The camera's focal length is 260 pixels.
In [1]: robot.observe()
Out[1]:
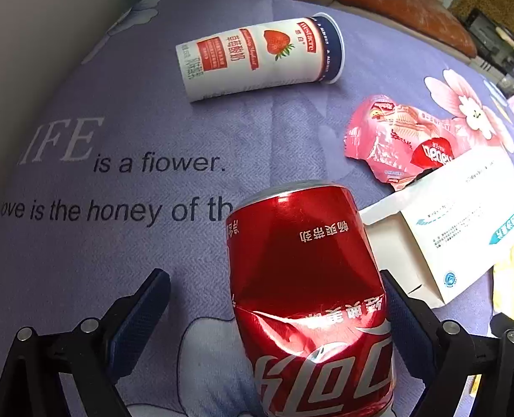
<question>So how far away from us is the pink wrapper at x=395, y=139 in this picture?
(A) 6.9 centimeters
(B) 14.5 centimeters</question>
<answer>B</answer>
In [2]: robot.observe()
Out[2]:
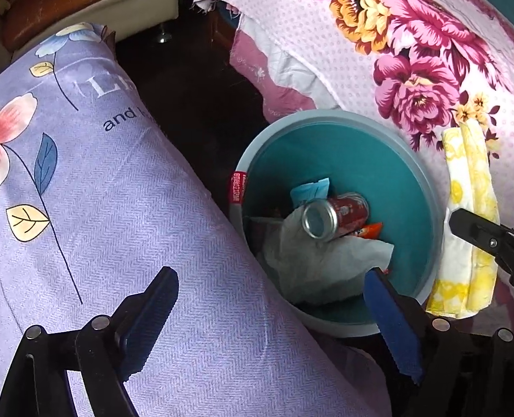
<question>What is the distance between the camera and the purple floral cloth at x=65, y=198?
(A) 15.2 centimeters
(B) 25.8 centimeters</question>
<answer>A</answer>
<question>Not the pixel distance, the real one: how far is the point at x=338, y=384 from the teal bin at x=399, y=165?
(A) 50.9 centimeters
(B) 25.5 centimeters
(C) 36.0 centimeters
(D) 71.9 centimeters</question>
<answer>B</answer>
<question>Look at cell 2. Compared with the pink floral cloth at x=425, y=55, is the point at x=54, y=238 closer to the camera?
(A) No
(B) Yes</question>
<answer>B</answer>
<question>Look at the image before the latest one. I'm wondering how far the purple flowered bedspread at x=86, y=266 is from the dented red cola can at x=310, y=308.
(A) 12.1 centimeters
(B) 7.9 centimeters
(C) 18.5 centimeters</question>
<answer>A</answer>
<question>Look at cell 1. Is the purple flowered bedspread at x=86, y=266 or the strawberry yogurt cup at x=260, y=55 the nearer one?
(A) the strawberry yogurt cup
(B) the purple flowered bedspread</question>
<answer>B</answer>
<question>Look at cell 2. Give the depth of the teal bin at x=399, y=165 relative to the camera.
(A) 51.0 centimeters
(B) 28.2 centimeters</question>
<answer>B</answer>
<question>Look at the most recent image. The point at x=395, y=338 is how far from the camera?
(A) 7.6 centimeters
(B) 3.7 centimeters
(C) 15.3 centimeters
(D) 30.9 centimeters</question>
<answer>A</answer>
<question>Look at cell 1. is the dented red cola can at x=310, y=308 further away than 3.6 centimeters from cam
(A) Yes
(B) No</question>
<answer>A</answer>
